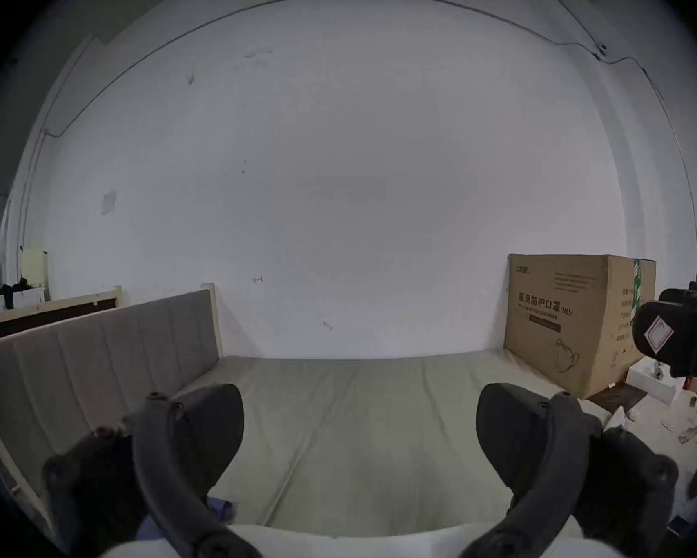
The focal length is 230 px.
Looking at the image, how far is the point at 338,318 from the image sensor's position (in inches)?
41.81

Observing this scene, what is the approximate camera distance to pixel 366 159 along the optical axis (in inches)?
39.22

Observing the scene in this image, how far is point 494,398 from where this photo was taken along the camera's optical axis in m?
0.076

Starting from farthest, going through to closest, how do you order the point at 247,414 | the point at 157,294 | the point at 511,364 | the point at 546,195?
the point at 157,294, the point at 546,195, the point at 511,364, the point at 247,414

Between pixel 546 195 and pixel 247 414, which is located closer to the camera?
pixel 247 414

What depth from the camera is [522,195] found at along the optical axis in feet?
3.117

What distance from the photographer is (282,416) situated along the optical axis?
2.013 feet

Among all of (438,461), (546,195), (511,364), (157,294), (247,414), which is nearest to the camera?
(438,461)

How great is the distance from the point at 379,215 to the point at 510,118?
103.1 cm

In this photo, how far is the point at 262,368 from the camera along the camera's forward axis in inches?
37.60

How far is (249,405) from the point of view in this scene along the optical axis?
657 mm

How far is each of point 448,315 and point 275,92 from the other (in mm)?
1513

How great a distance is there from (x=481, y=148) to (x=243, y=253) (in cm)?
132.2

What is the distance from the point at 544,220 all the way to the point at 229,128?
182.5 cm

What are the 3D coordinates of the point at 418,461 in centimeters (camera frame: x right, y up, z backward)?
(15.7, -42.3, -41.2)

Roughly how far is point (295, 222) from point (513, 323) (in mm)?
1183

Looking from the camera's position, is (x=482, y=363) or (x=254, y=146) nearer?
(x=482, y=363)

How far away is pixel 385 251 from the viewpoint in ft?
3.368

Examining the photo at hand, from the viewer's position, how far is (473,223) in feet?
3.246

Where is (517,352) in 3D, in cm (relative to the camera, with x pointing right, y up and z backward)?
(82.6, -36.0, -90.0)

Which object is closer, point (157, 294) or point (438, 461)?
point (438, 461)

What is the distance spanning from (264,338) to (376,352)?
1.822 ft

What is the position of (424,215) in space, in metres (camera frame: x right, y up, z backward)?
(0.348, 0.295, -1.002)
